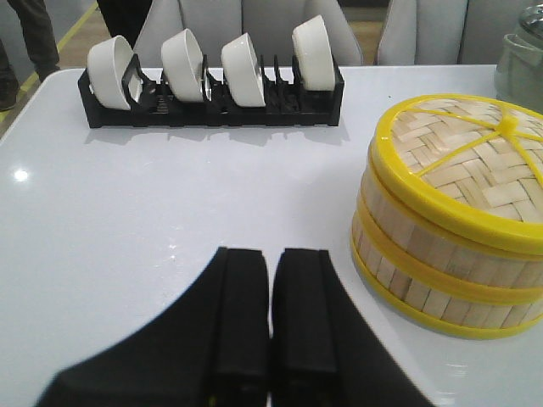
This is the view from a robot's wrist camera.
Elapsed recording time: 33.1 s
- Give me the depth of the spot at pixel x=200, y=337.
- It's roughly 7.5 centimeters from the lens.
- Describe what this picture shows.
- A dark gripper reaches over a white table that holds a round woven steamer with yellow rims, a black rack with four white dishes, and part of a grey-green container.
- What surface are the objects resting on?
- They are on a smooth, glossy white tabletop.
- From the camera, how far is the lid at x=475, y=162?
- It's 35.9 centimeters away.
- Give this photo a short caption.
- Bamboo steamer and rack of white dishes
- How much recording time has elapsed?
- The elapsed recording time is 33.1 s.
